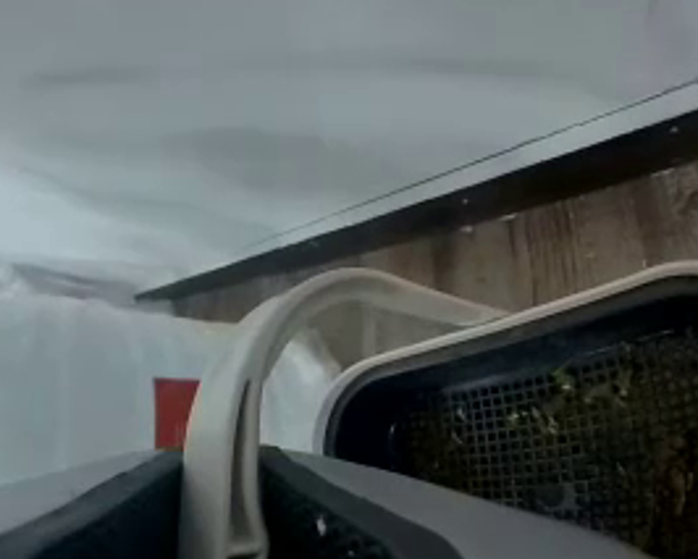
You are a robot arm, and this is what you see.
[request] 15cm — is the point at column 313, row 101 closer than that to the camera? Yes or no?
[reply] No
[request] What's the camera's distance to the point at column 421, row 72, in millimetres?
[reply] 227mm from the camera.
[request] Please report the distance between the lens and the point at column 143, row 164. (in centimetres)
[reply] Around 28.4cm.
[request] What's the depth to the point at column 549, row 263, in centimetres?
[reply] It's about 40.3cm away.
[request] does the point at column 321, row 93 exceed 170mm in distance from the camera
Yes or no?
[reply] Yes
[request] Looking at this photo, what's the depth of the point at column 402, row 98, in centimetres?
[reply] Depth: 25.0cm.
